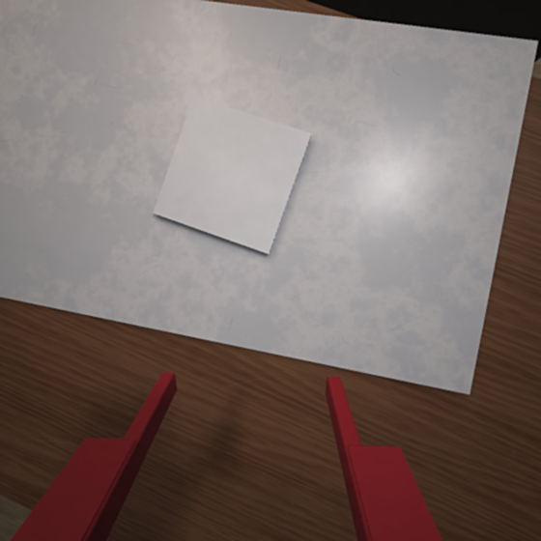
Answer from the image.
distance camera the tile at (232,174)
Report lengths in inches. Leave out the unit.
9
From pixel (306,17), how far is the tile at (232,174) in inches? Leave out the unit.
6
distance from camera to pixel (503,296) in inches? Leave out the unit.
9
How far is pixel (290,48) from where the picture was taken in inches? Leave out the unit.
9
